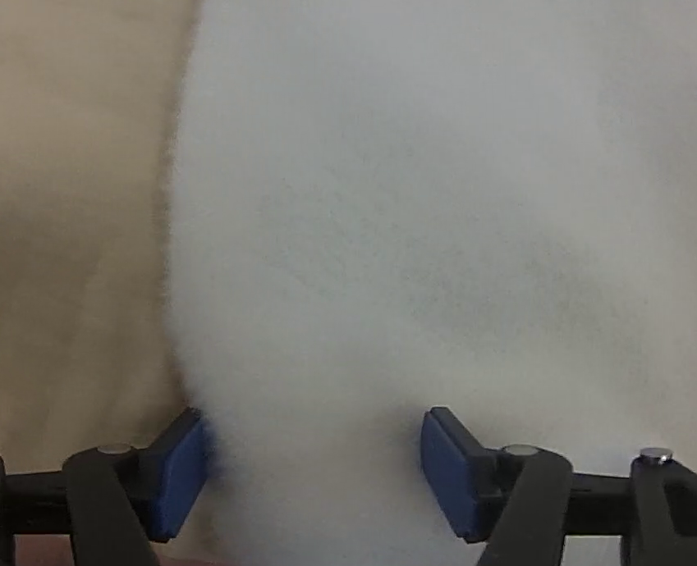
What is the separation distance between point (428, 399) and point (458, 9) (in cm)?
12.3

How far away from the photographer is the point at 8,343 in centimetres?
14.9

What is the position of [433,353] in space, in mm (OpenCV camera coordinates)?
(22, 18, 160)

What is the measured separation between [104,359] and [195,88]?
81 mm

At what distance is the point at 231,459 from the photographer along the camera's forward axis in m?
0.155

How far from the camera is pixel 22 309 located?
0.151m

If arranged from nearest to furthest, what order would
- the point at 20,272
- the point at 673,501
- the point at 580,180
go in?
1. the point at 673,501
2. the point at 20,272
3. the point at 580,180

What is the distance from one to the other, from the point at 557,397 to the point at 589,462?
22 millimetres

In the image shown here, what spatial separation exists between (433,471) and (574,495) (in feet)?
0.134

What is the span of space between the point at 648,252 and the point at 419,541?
0.383 feet

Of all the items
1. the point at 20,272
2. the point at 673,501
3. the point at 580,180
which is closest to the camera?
the point at 673,501

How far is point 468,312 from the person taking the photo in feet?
0.543

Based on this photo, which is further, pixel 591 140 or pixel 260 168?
pixel 591 140

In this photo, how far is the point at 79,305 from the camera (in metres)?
0.157

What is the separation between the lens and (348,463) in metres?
0.152

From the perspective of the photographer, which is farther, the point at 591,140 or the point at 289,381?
the point at 591,140

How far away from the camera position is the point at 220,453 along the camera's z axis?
155 millimetres

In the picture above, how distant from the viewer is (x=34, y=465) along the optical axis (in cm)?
14.8

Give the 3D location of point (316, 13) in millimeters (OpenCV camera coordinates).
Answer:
(-9, -80, 171)

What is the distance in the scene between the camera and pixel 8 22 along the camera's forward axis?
15.8 cm

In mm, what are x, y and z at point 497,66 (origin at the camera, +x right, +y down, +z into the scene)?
(48, -69, 184)

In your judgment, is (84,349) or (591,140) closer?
(84,349)

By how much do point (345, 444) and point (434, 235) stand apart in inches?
2.40
